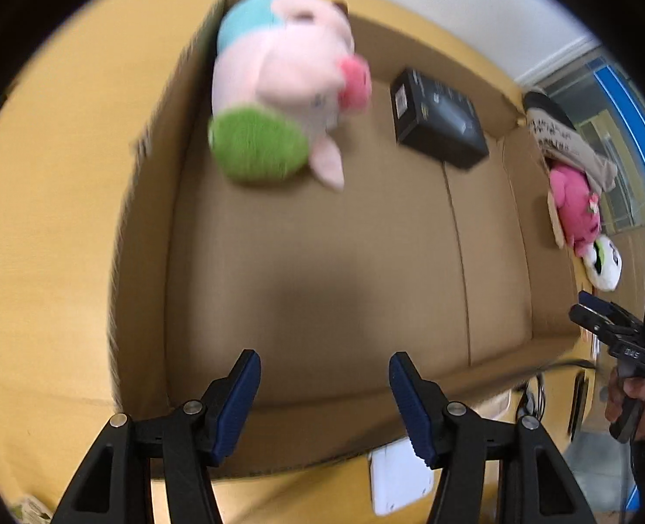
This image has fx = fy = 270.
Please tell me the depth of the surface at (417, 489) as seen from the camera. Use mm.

163 mm

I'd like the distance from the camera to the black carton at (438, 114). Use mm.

218 mm

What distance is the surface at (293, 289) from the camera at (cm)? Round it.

18 cm

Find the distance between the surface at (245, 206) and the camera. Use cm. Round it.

18 cm

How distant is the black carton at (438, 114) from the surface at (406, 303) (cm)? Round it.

19 cm

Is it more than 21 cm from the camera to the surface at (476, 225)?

yes

